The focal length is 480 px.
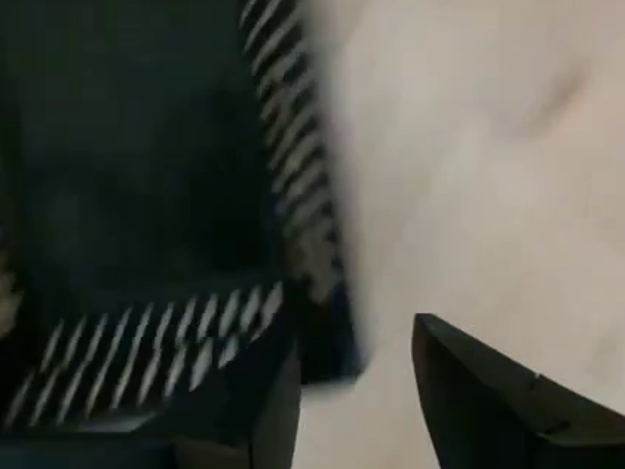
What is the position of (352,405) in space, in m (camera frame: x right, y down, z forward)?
(0.015, 0.066, 0.182)

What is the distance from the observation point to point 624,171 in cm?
17.5

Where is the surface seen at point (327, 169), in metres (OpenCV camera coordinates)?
(0.005, -0.022, 0.166)

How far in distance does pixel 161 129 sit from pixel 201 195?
0.082ft

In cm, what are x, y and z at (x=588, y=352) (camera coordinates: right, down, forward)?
(10.8, 4.6, 18.7)

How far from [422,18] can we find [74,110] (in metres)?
0.118

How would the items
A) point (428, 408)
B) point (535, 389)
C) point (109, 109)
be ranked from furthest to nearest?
point (109, 109), point (428, 408), point (535, 389)

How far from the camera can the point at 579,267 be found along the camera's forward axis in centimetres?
18.0

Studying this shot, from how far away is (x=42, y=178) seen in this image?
158 millimetres

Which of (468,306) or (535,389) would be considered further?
(468,306)

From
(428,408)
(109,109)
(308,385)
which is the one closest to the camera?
(428,408)

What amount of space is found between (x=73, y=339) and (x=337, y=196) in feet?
0.345

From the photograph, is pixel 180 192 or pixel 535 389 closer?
pixel 535 389

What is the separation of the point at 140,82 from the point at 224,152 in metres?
0.035

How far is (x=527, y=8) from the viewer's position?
163mm

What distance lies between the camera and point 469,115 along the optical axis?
6.58 inches

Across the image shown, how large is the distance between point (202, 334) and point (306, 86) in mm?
93

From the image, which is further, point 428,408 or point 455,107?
point 455,107

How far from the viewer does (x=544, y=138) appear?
0.171m

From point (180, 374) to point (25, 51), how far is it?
0.383 feet

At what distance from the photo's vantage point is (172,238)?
0.165 m

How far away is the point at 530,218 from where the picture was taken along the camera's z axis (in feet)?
0.575

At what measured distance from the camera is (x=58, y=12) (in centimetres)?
15.0
